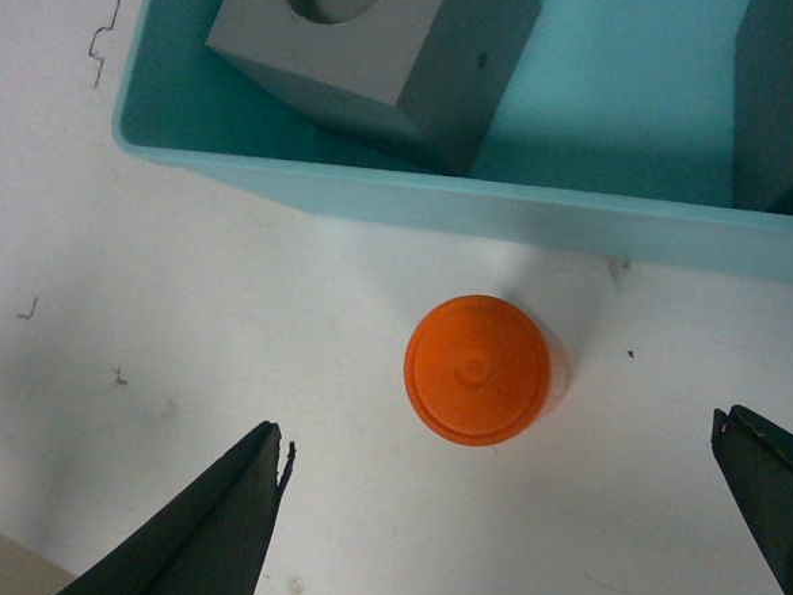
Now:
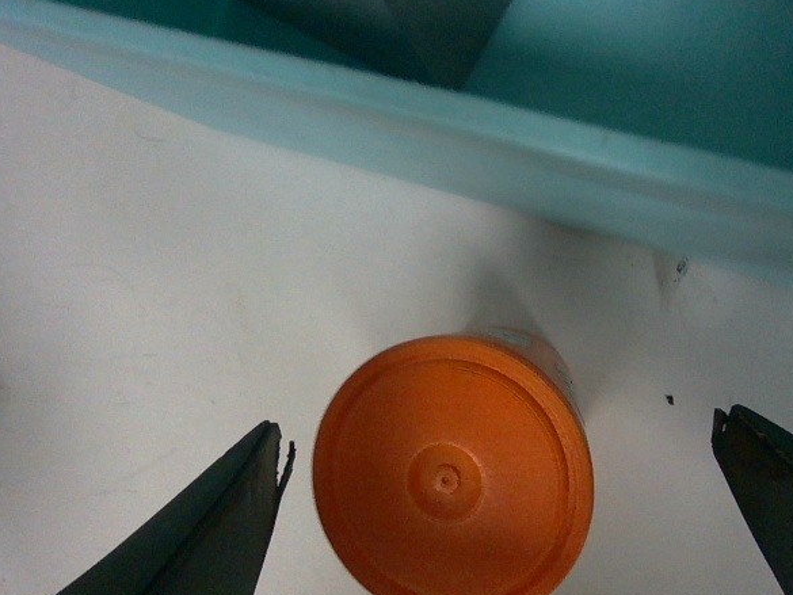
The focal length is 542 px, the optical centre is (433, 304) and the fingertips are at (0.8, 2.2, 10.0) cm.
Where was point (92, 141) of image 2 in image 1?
[229, 231]
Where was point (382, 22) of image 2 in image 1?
[414, 137]
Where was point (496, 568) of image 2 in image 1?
[503, 411]
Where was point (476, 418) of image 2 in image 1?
[486, 334]
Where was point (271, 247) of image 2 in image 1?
[354, 286]
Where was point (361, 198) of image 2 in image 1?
[410, 246]
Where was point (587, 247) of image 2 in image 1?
[562, 259]
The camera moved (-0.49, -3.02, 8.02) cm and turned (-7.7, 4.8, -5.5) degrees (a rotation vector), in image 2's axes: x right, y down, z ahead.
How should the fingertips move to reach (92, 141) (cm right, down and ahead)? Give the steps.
Same point in image 1: (229, 231)
Lens distortion: small
Without the rotation = (229, 231) rotated by (7.7, -4.8, 5.5) degrees = (180, 128)
Shift in x = 180 - 92 = 88 px
Pixels from centre = 180 - 433 = -253 px
Depth = (focal length * move right - pixels from centre * move ahead) / shift = (542 * (-0.49) - (-253) * 8.02) / 88 = (-265.58 - (-2029.06)) / 88 = 1763.48 / 88 = 20.0 cm
Right of the camera = (x - centre x) * depth / focal length = (92 - 433) * 20.0 / 542 = -12.6 cm
Down from the camera = (y - centre y) * depth / focal length = (141 - 304) * 20.0 / 542 = -6.0 cm
From the fingertips = (right, down, depth) - fingertips = (-12.6, -6.0, 20.0) - (0.8, 2.2, 10.0) = (-13.4, -8.2, 10.0) cm
Between the fingers? no
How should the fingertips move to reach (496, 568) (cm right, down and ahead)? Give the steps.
Same point in image 1: (503, 411)
Lens distortion: small
Without the rotation = (503, 411) rotated by (7.7, -4.8, 5.5) degrees = (450, 340)
Shift in y = 340 - 568 = -228 px
Pixels from centre = 340 - 304 = 36 px
Depth = (focal length * move down - pixels from centre * move ahead) / shift = (542 * (-3.02) - 36 * 8.02) / (-228) = (-1636.84 - 288.72) / (-228) = -1925.56 / (-228) = 8.4 cm
Right of the camera = (x - centre x) * depth / focal length = (496 - 433) * 8.4 / 542 = 1.0 cm
Down from the camera = (y - centre y) * depth / focal length = (568 - 304) * 8.4 / 542 = 4.1 cm
From the fingertips = (right, down, depth) - fingertips = (1.0, 4.1, 8.4) - (0.8, 2.2, 10.0) = (0.2, 1.9, -1.6) cm
Between the fingers? yes
